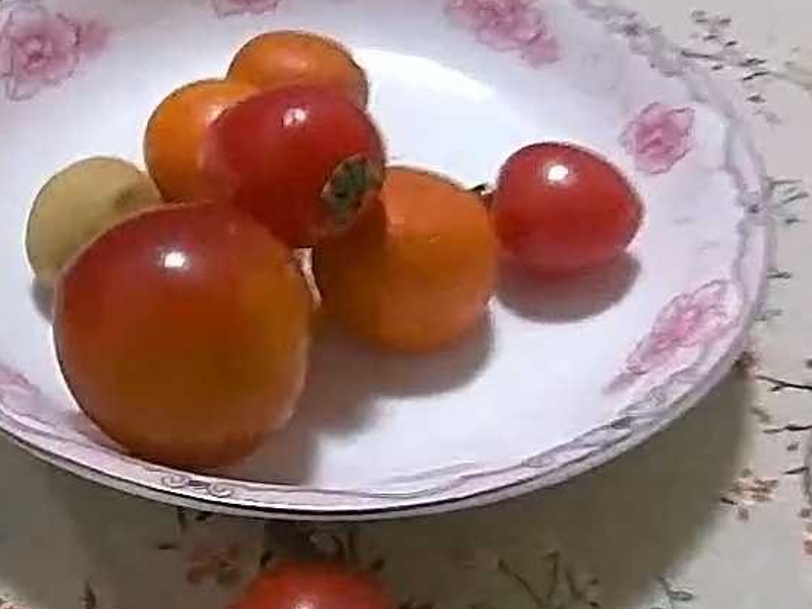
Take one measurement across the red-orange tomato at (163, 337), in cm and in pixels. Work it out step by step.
Physical size: about 4.0 cm
Opposite edges: (54, 337), (310, 337)
Size in the image = 310 - 54 = 256 px
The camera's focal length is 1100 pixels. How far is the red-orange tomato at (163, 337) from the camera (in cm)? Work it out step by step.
Distance = focal length * physical size / size in the image = 1100 * 4.0 / 256 = 17.2 cm
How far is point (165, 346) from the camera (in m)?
0.161
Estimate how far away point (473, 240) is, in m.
0.202
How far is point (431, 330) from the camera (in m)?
0.204
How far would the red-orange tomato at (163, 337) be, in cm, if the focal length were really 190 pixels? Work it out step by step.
Distance = focal length * physical size / size in the image = 190 * 4.0 / 256 = 3.0 cm
